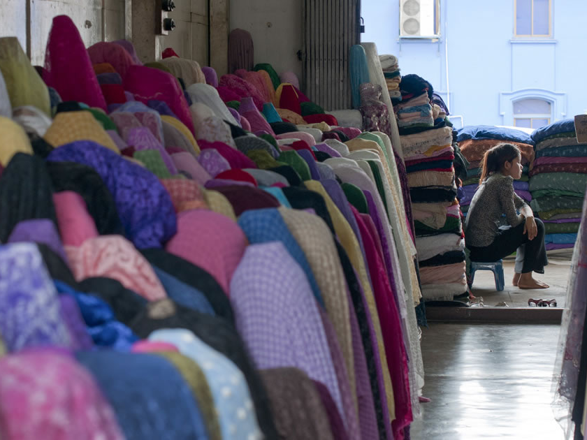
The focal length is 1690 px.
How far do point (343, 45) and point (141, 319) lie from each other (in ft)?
27.7

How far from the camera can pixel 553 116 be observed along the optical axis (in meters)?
26.6

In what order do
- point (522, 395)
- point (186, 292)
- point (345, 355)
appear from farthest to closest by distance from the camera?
1. point (522, 395)
2. point (345, 355)
3. point (186, 292)

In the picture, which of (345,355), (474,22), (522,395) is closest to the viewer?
(345,355)

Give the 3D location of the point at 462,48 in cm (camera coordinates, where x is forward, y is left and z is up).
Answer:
(2542, -255, 258)

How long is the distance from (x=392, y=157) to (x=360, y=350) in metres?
4.69

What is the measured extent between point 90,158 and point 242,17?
824cm

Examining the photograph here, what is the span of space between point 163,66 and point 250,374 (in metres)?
4.27

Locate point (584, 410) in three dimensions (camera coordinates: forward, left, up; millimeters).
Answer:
(4920, -848, -555)

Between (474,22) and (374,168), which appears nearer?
(374,168)

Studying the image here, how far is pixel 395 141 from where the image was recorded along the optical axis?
10.1 m

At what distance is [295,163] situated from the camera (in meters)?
4.16

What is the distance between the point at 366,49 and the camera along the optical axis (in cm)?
1003

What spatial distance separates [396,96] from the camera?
10434 millimetres

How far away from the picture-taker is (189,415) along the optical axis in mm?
1297

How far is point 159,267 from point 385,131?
7.79 m

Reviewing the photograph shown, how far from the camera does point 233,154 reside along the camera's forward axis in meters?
4.01

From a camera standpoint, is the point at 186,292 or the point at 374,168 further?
the point at 374,168

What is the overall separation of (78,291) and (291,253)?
26.7 inches

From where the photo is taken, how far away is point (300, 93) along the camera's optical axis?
9305 mm

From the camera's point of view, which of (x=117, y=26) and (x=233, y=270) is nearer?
(x=233, y=270)

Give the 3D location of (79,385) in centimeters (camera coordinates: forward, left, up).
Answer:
(109, 14, -11)

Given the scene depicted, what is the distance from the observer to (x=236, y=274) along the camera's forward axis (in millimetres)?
2084
